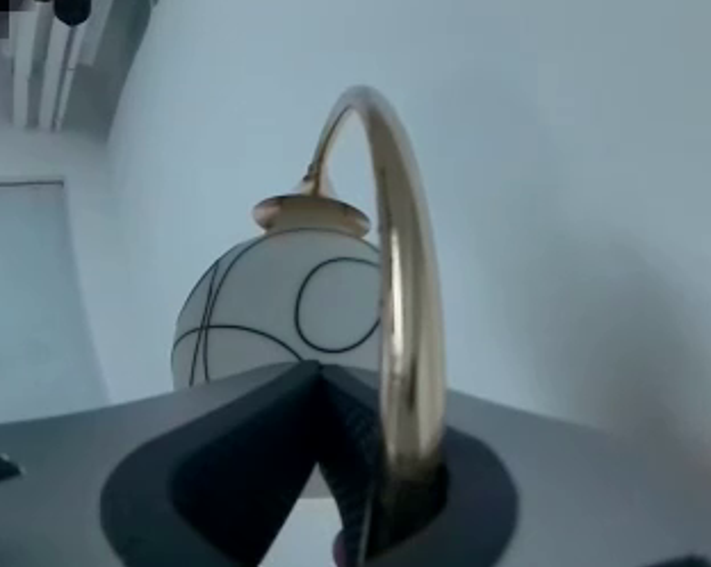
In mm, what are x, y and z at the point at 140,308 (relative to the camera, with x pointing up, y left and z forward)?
(-185, 1156, 1696)

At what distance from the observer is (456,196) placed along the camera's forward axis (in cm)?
49.9

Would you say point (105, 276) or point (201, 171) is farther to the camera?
point (105, 276)

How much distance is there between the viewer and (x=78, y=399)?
4.958ft

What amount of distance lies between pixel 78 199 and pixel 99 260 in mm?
406

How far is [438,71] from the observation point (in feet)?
1.48

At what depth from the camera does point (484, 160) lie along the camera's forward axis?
0.46 metres

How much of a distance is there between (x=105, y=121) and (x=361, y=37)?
2.17 meters

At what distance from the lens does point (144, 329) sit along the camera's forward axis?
1683 millimetres

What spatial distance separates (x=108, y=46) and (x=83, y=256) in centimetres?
124.0

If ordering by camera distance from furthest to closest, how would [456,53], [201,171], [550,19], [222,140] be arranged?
1. [201,171]
2. [222,140]
3. [456,53]
4. [550,19]

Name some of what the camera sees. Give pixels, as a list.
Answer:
- globe (285, 324)

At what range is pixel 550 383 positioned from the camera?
1.588 feet

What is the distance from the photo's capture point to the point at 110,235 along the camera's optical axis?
67.12 inches

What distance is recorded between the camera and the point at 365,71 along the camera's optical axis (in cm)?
52.7

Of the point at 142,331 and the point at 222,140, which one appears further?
the point at 142,331

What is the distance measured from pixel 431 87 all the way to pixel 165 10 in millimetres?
1288

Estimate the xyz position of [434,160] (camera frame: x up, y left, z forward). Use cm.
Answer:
(18.6, -12.5, 50.4)
